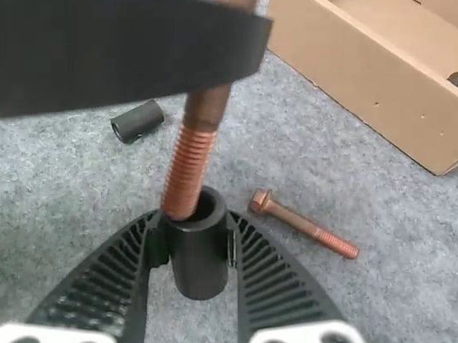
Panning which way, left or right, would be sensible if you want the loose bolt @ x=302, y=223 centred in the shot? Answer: right
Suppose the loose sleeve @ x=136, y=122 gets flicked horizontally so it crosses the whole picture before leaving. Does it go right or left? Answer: right
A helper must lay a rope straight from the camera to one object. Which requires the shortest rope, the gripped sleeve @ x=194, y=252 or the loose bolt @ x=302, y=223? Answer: the gripped sleeve
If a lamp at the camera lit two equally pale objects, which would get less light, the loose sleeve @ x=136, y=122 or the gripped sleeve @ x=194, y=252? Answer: the loose sleeve
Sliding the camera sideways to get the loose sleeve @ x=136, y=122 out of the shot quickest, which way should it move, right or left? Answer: right
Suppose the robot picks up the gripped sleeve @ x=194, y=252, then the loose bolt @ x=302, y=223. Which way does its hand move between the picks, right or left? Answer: right
